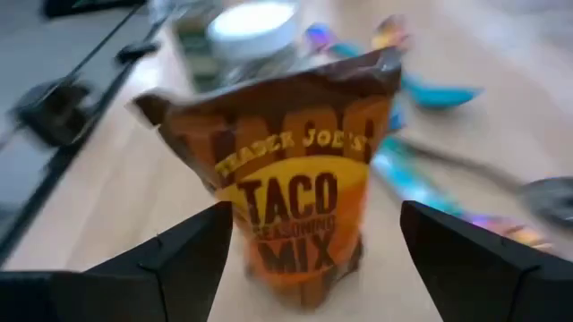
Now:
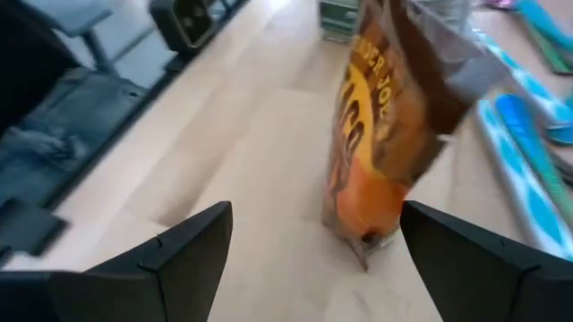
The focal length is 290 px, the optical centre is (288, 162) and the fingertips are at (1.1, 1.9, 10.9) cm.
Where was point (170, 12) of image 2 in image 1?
[37, 115]
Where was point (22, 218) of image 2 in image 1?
out of view
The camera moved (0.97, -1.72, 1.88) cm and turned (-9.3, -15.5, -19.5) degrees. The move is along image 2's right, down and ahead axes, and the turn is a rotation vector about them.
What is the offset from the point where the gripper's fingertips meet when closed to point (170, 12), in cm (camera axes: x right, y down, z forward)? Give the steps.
In image 1: (37, 115)
Lens distortion: too large to triangulate
Estimated depth ~ 23.9 cm
Right of the camera ~ -9.8 cm
Down from the camera ~ -12.5 cm
Offset = (right, down, depth) - fingertips = (-9.8, -12.5, 23.9) - (1.1, 1.9, 10.9) = (-10.9, -14.4, 13.0) cm
Between the fingers? no
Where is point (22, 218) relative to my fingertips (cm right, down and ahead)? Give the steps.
In image 1: out of view, so can't triangulate
Estimated depth ~ 17.8 cm
Right of the camera ~ -16.6 cm
Down from the camera ~ 3.5 cm
Offset = (right, down, depth) - fingertips = (-16.6, 3.5, 17.8) - (1.1, 1.9, 10.9) = (-17.7, 1.6, 6.9) cm
Between the fingers? no
